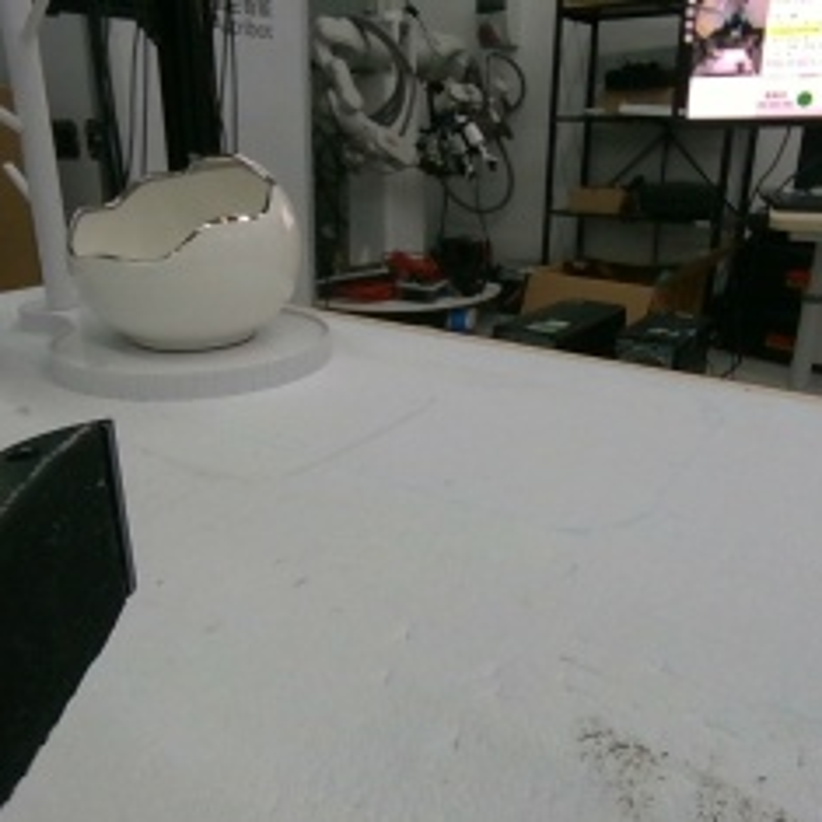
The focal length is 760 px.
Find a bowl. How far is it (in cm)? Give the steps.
Position in the image: (183, 253)
Edge pixels: (82, 297), (295, 226)
Size in the image = sqrt((295 - 82)**2 + (297 - 226)**2) = 225 px
Actual size ~ 12.3 cm
Depth = focal length * actual size / size in the image = 760 * 12.3 / 225 = 41.5 cm
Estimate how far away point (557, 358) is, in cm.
46.7
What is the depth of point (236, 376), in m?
0.405
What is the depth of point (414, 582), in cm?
23.5
